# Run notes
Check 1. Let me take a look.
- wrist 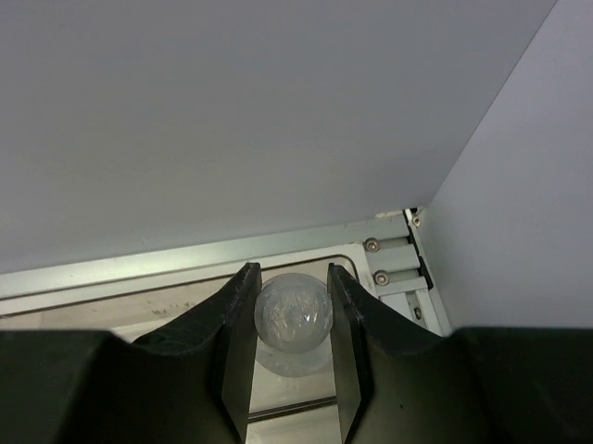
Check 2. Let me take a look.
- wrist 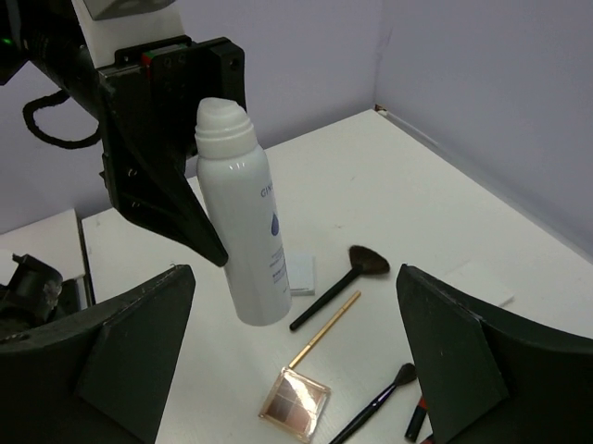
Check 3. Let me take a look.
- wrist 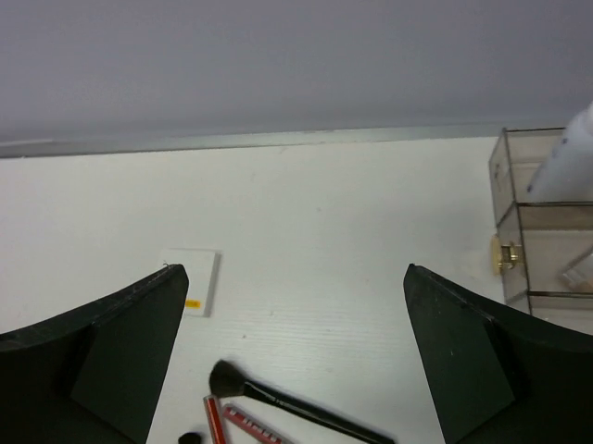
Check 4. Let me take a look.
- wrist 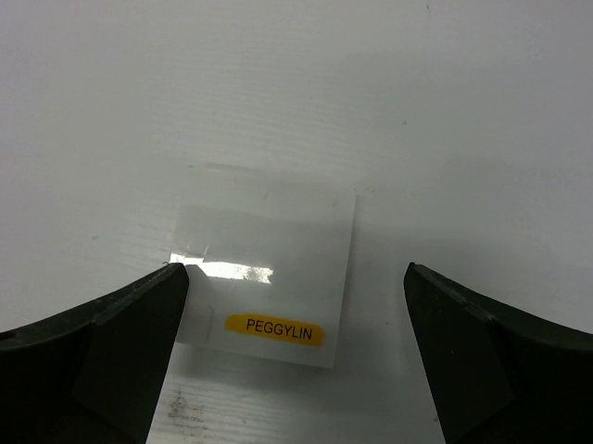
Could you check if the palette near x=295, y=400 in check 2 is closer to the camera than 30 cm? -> No
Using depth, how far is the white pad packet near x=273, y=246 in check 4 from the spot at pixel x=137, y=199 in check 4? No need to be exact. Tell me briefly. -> Estimated: 7 cm.
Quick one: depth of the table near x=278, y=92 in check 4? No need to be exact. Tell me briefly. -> About 18 cm.
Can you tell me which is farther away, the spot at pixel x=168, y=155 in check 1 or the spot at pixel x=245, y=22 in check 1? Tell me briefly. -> Probably the spot at pixel x=168, y=155 in check 1.
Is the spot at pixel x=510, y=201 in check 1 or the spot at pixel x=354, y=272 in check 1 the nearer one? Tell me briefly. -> the spot at pixel x=510, y=201 in check 1
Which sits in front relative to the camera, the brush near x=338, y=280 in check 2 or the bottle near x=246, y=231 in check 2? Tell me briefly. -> The bottle is closest.
